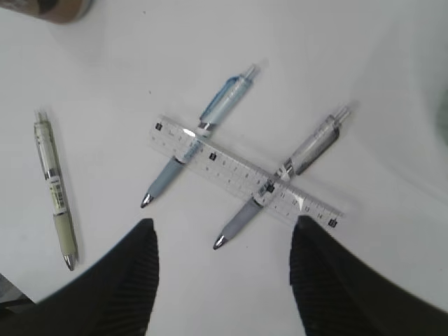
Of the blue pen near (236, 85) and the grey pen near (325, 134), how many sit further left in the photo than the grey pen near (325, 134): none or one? One
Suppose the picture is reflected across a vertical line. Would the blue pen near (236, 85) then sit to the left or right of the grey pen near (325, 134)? Right
